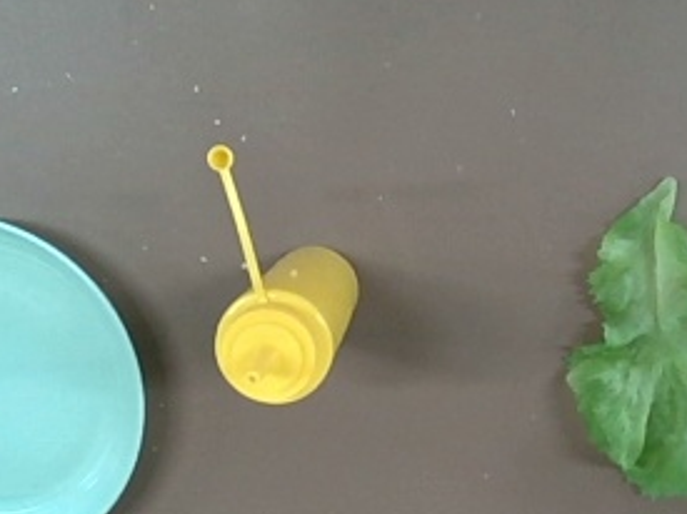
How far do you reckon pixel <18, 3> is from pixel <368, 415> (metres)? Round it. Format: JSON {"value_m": 0.29}
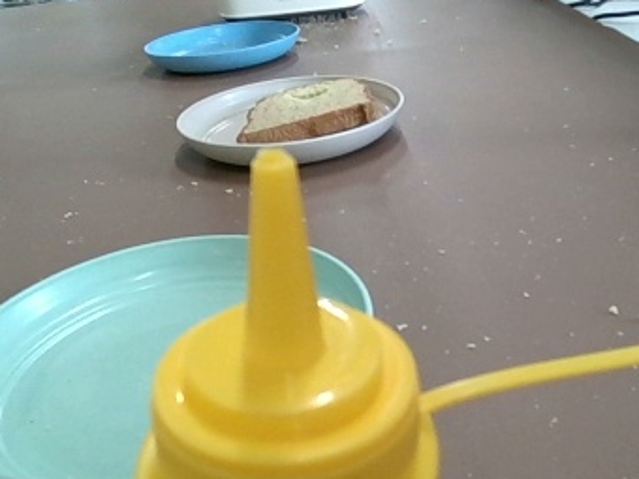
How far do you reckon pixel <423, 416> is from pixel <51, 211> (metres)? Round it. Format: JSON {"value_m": 0.51}
